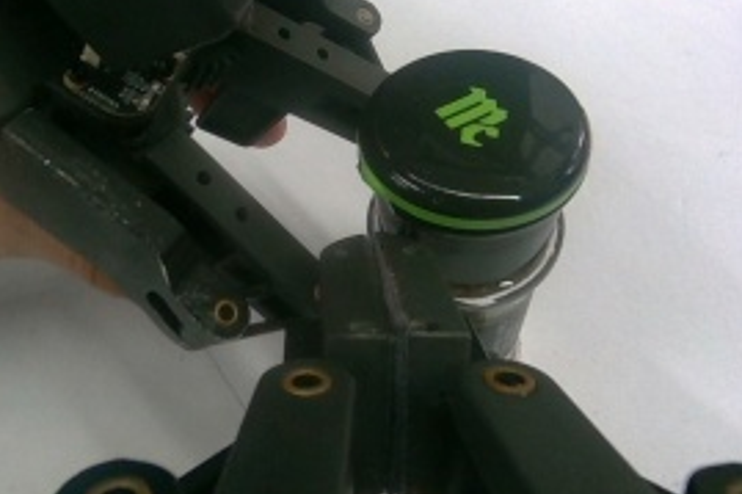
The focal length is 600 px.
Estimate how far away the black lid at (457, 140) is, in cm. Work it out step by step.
Physical size: about 3.9 cm
Edges: (359, 140), (588, 140)
Size in pixels = 588 - 359 = 229 px
Depth = focal length * physical size / size in pixels = 600 * 3.9 / 229 = 10.2 cm
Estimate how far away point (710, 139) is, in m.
0.23
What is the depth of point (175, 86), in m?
0.11
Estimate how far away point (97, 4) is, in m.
0.08
